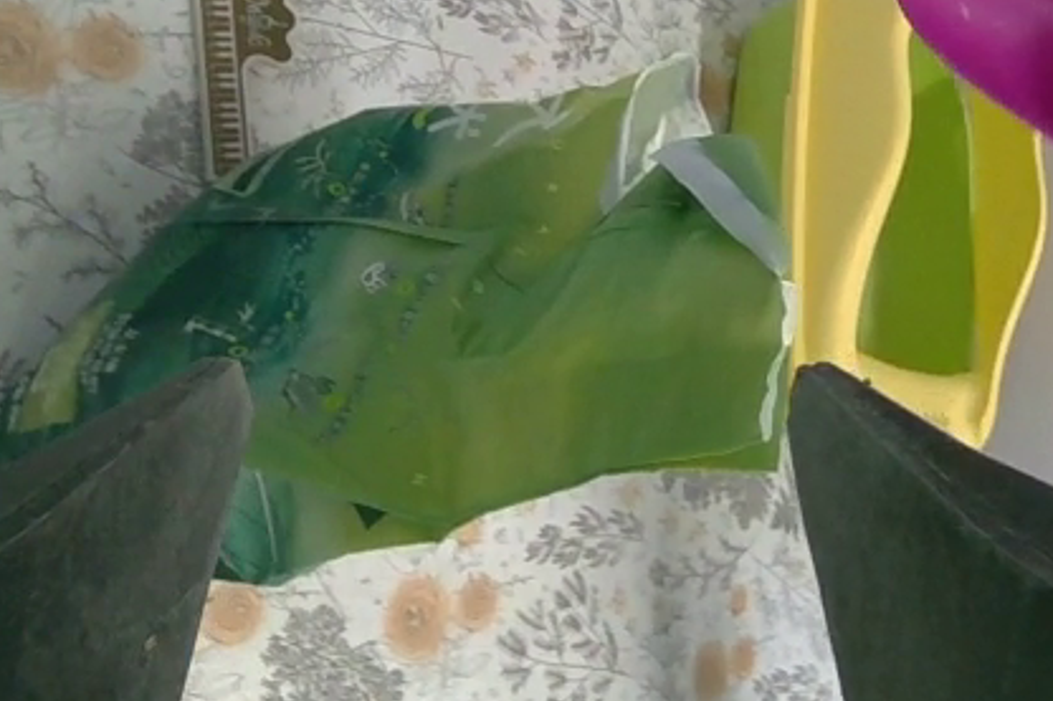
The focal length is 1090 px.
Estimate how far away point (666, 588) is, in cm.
69.4
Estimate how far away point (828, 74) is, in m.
0.733
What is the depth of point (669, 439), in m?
0.225
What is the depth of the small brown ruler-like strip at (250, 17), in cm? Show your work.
True size ≈ 4.3 cm
Edges: (197, 21), (293, 14)
Size in pixels = √((293 - 197)² + (21 - 14)²) = 96 px
Depth = focal length × true size / size in pixels = 1090 × 4.3 / 96 = 48.8 cm
